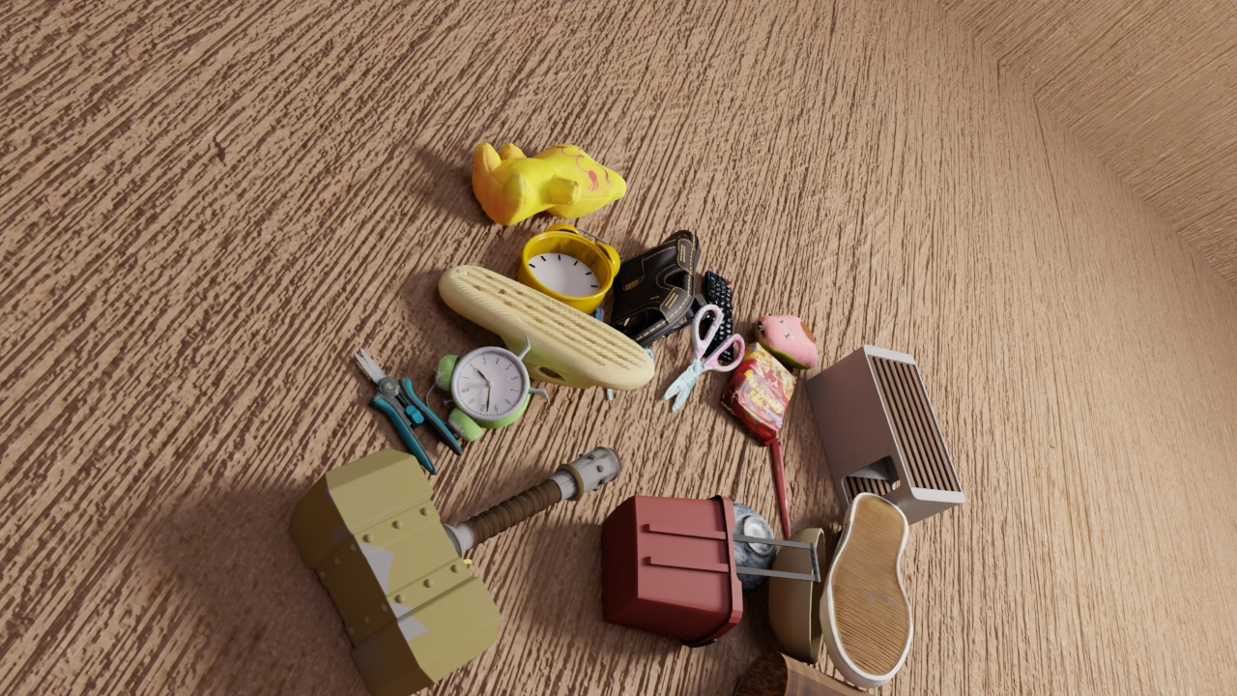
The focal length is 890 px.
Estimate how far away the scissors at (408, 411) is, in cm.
89.0
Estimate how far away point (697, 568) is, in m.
0.878
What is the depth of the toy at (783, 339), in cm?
128.9
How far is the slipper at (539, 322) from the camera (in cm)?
99.1
